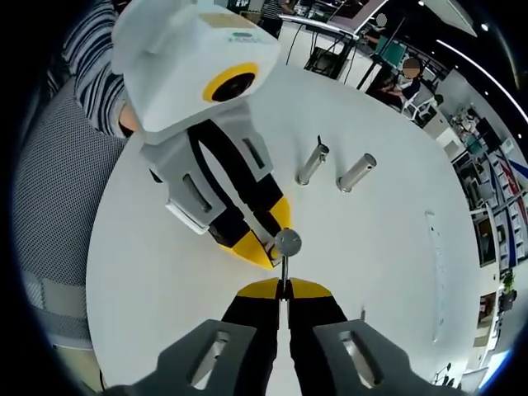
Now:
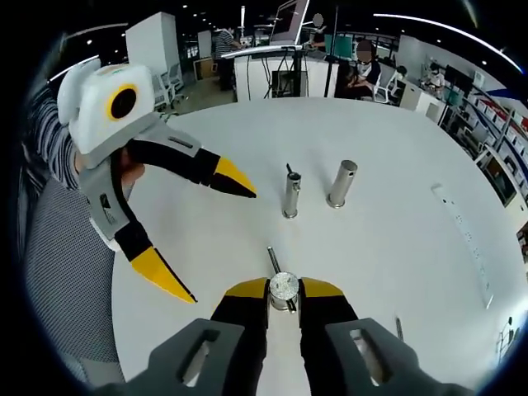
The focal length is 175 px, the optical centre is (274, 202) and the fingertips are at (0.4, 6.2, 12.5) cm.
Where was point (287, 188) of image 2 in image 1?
[311, 157]
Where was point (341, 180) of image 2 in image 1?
[358, 169]
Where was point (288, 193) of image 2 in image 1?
[310, 161]
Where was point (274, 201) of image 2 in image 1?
[290, 164]
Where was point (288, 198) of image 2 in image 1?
[308, 166]
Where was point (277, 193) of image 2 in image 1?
[295, 159]
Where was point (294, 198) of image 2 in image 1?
[313, 168]
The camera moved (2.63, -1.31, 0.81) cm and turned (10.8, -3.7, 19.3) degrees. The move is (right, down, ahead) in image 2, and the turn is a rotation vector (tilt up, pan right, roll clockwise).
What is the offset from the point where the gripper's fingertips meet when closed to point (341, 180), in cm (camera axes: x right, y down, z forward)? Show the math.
Same point in image 1: (358, 169)
Lens distortion: too large to triangulate
Depth by eye ~ 18.7 cm
Right of the camera ~ 7.6 cm
Down from the camera ~ -2.5 cm
From the fingertips = (right, down, depth) - fingertips = (7.6, -2.5, 18.7) - (0.4, 6.2, 12.5) = (7.2, -8.7, 6.2) cm
Between the fingers? no
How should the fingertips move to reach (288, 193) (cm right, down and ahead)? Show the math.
Same point in image 1: (310, 161)
Lens distortion: too large to triangulate
Depth by eye ~ 18.0 cm
Right of the camera = (x - centre x) * depth / focal length = (288 - 274) * 18.0 / 175 = 1.4 cm
Down from the camera = (y - centre y) * depth / focal length = (193 - 202) * 18.0 / 175 = -0.9 cm
From the fingertips = (right, down, depth) - fingertips = (1.4, -0.9, 18.0) - (0.4, 6.2, 12.5) = (1.0, -7.1, 5.5) cm
Between the fingers? no
